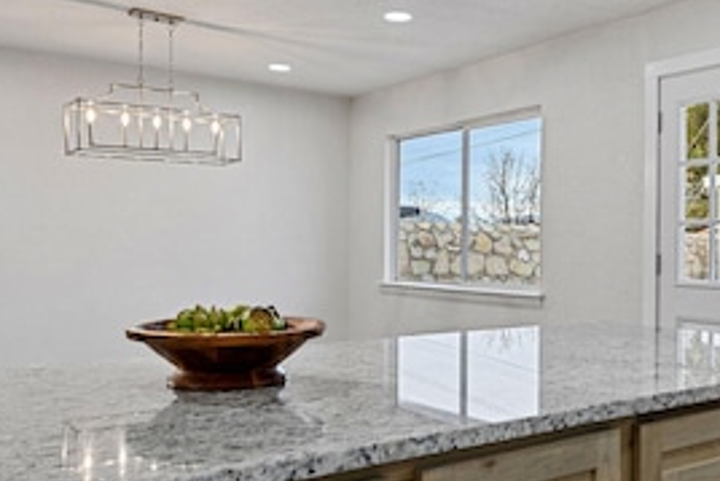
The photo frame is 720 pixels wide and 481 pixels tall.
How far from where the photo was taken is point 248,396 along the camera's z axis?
1.48 meters

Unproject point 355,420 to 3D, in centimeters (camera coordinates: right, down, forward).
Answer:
(0, 27, 125)

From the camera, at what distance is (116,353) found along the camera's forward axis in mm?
6001

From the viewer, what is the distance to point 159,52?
5.62 meters

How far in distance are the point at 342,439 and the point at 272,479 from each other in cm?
14

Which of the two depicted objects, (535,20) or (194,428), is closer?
(194,428)

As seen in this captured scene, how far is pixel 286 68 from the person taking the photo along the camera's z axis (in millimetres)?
5937

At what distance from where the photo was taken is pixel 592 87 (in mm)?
4594

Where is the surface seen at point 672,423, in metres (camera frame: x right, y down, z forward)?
(0.58, 0.34, 1.45)

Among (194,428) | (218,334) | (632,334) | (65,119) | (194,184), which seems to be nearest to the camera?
(194,428)

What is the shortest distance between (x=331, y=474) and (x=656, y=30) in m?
3.75

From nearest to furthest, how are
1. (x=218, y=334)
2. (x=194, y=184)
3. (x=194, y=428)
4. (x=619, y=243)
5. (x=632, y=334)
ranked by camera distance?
(x=194, y=428), (x=218, y=334), (x=632, y=334), (x=619, y=243), (x=194, y=184)

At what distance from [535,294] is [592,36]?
1581 millimetres

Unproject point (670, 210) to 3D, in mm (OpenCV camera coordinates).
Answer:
(1608, -153, 4067)

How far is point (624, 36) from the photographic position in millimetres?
4385

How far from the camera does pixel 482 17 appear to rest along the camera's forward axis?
4497mm

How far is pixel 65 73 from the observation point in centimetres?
580

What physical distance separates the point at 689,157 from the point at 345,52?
7.89 feet

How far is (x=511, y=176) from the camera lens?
17.7 ft

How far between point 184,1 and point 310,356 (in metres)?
2.97

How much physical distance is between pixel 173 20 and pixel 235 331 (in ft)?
11.7

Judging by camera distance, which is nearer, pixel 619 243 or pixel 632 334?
pixel 632 334

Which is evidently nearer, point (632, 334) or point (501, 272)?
point (632, 334)
